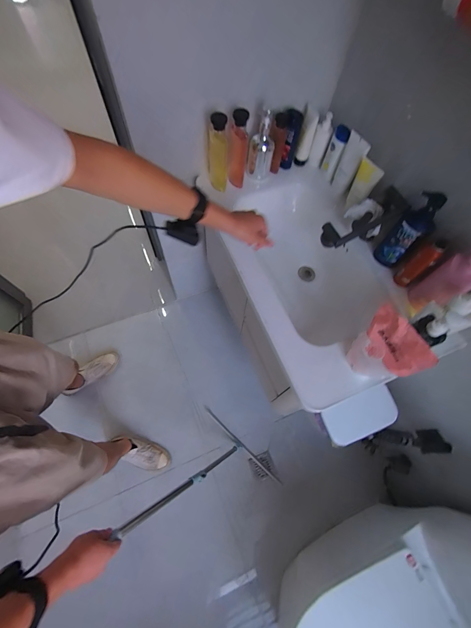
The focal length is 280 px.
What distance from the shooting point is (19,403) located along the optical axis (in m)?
0.585

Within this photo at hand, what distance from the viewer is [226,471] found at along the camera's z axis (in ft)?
4.657

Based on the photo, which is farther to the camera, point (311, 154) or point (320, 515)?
point (320, 515)

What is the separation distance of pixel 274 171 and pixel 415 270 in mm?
563

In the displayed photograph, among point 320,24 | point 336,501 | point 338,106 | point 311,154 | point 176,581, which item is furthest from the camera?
point 336,501

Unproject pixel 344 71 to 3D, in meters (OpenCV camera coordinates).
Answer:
(0.294, -0.656, 0.769)

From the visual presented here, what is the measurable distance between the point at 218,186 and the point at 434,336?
0.720 meters

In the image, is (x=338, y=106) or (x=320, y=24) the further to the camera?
(x=338, y=106)

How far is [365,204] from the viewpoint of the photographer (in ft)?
2.553

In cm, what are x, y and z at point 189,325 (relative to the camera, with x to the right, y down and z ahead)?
(-27.7, 7.2, 172.0)

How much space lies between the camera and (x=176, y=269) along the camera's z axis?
5.268 ft

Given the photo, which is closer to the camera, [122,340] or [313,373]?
[313,373]

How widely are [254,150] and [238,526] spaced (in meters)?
1.621

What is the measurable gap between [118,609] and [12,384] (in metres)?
1.360

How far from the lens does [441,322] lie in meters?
0.562

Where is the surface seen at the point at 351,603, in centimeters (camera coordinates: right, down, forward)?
(41.2, 103.1, 101.0)

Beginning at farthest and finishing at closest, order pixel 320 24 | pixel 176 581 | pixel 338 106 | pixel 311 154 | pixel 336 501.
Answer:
pixel 336 501, pixel 176 581, pixel 311 154, pixel 338 106, pixel 320 24

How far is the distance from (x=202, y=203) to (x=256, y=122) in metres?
0.470

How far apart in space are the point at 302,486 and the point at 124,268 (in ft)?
5.229

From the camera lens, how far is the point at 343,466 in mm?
1516

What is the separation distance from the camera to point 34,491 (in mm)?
514

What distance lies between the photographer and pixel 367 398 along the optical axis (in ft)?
3.296

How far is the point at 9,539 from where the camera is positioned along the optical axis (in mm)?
1084
